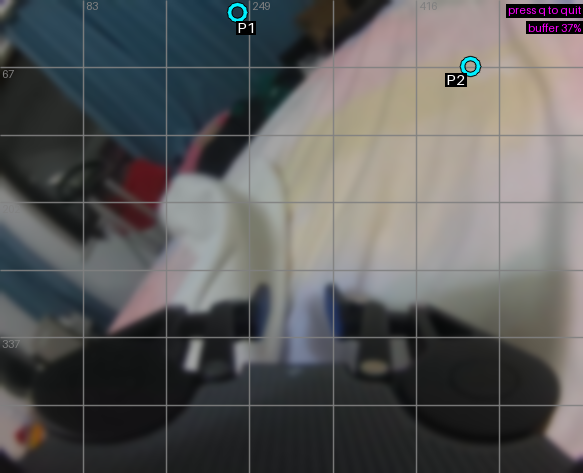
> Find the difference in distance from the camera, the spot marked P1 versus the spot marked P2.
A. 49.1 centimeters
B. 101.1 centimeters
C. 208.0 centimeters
B
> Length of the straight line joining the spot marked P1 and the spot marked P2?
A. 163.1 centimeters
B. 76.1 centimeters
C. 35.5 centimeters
A
